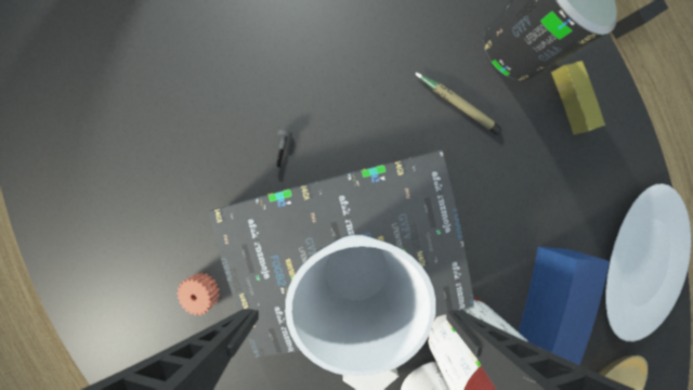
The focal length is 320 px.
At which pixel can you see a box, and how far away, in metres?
[578, 98], 0.236 metres

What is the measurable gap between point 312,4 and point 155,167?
213 mm

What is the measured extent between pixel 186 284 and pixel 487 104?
1.023 ft

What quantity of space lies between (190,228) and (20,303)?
5.821 ft

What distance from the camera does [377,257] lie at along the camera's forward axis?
0.749 ft

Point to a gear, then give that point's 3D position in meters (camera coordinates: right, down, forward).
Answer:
(198, 294), at (-0.128, 0.086, 0.247)

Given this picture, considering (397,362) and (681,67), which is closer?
(397,362)

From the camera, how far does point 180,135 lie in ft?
0.871

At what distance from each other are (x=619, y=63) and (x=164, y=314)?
58.1 centimetres

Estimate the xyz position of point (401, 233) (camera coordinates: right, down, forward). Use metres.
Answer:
(0.040, 0.028, 0.232)

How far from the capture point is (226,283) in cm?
26.9

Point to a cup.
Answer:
(360, 307)

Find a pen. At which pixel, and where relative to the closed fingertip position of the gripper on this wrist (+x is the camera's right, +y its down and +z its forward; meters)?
[462,105], offset (0.097, -0.127, 0.131)

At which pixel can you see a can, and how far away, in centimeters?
(545,33), 17.5 centimeters

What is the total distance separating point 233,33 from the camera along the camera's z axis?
0.262 meters

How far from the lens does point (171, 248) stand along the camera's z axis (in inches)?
10.57

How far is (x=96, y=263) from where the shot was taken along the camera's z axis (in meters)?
0.270

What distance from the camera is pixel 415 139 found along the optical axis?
26.5 centimetres

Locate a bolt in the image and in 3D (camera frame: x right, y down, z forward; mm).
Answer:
(282, 145), at (-53, -40, 257)

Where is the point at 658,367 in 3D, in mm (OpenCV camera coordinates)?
(485, 268, 271)

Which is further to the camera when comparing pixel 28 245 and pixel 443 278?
pixel 28 245

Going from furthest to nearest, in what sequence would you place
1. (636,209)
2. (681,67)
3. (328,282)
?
(681,67) → (636,209) → (328,282)

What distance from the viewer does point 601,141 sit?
263 mm
